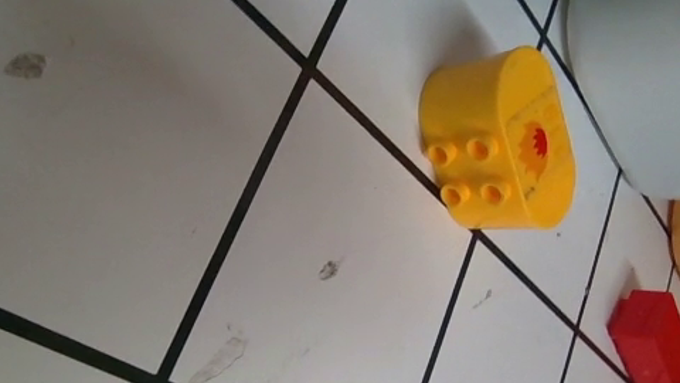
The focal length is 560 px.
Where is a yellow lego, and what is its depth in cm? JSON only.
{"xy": [495, 135], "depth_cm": 17.8}
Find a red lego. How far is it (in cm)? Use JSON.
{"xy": [646, 329], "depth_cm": 28.4}
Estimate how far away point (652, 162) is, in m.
0.274
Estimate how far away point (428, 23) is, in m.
0.199
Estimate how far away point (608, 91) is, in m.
0.253
